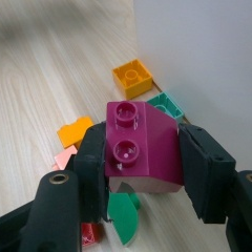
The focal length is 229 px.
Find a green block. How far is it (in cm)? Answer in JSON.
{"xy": [166, 105], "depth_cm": 22.2}
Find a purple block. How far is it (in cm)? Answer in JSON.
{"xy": [143, 144], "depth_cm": 8.3}
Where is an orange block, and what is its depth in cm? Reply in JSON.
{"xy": [131, 77], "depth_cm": 24.6}
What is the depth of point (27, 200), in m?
0.200
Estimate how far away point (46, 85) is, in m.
0.270
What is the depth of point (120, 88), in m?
0.243
